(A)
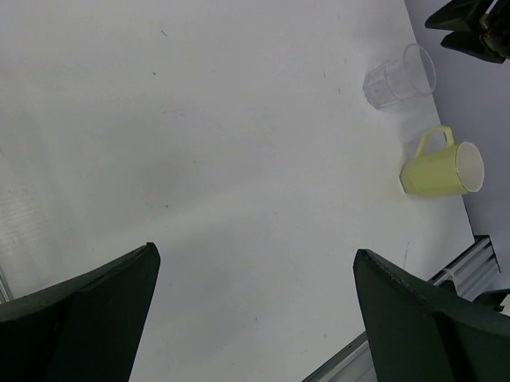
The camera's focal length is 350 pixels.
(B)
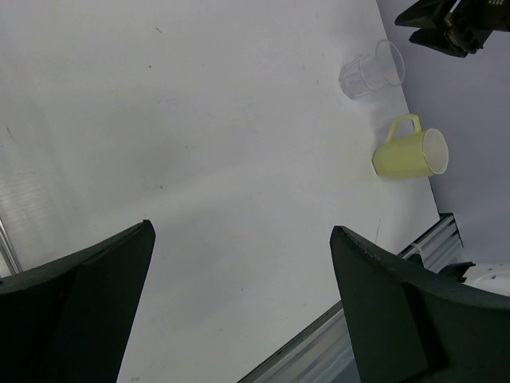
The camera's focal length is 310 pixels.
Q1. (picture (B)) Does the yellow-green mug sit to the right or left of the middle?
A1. Right.

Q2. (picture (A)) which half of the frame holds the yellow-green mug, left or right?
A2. Right.

